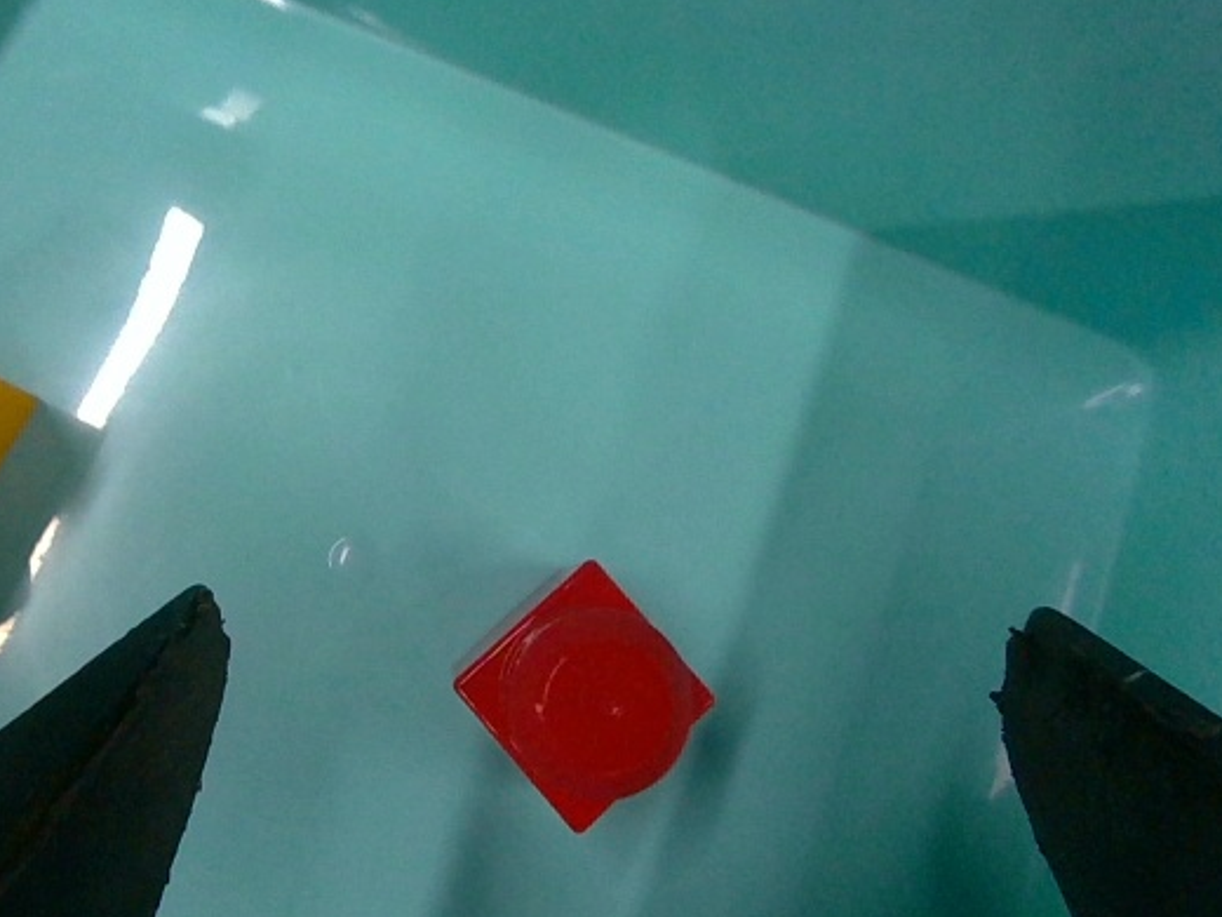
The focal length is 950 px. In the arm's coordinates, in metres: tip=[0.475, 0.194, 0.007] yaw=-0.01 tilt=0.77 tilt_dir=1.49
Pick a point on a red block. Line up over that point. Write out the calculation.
Red block: at (583, 694)
Spot straight below the gripper: (565, 642)
Gap right in the image: about 0.002 m
Gap up in the image: about -0.007 m
Image right, in the arm's axes = (cos(yaw), sin(yaw)) = (cos(-0.01), sin(-0.01)) = (1.000, -0.010)
Image up, in the arm's axes = (-sin(yaw), cos(yaw)) = (0.010, 1.000)
Move = gap right * image right + gap up * image up = 0.002 * (1.000, -0.010) + (-0.007) * (0.010, 1.000) = (0.002, -0.007) m
Goal = tip + move = (0.475, 0.194) + (0.002, -0.007) = (0.477, 0.187) m
Distance to move = sqrt(0.002^2 + (-0.007)^2) = 0.007 m
Lined up to begin with (within 0.02 m)? 0.007 < 0.02, so yes
